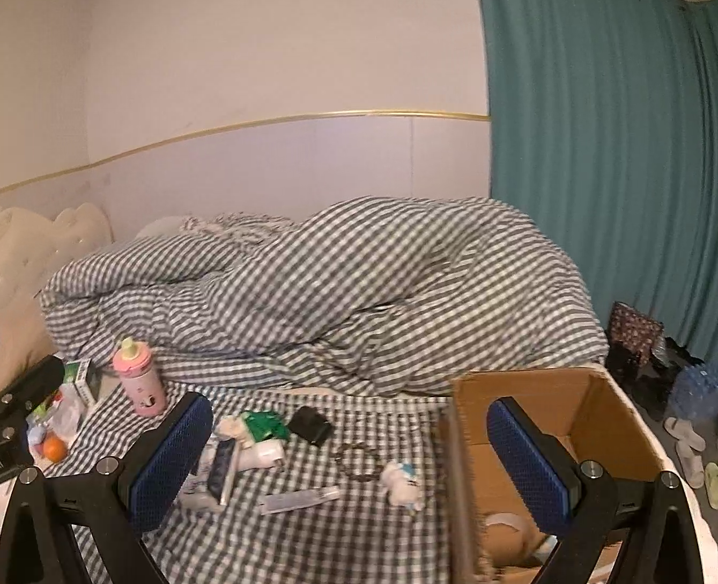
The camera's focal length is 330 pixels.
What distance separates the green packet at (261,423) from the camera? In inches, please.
19.2 in

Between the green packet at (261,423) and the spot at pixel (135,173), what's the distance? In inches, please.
60.1 in

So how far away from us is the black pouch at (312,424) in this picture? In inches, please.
19.5 in

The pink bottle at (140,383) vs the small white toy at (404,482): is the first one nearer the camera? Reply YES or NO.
NO

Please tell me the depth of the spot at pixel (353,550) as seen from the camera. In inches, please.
12.5 in

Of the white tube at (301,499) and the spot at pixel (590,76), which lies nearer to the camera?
the white tube at (301,499)

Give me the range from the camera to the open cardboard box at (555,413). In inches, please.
16.2 in

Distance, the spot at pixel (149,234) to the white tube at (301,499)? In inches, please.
48.2 in

